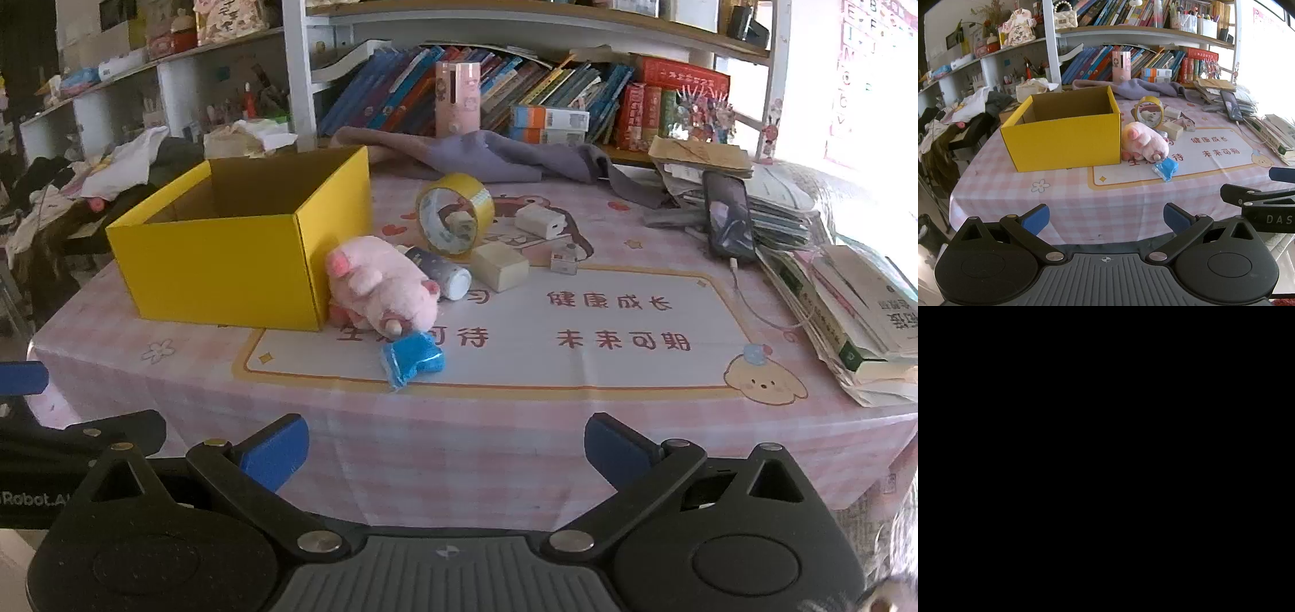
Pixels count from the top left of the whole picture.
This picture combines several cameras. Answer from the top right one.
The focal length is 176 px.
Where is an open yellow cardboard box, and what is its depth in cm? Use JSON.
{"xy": [1062, 134], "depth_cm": 32.1}
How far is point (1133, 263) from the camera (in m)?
0.055
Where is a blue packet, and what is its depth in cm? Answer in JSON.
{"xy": [1165, 168], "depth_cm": 33.9}
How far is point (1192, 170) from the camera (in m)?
0.357
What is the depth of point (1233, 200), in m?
0.136
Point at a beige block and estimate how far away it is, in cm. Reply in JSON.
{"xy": [1172, 130], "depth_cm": 44.4}
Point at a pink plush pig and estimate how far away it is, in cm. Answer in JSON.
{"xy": [1144, 142], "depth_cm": 34.5}
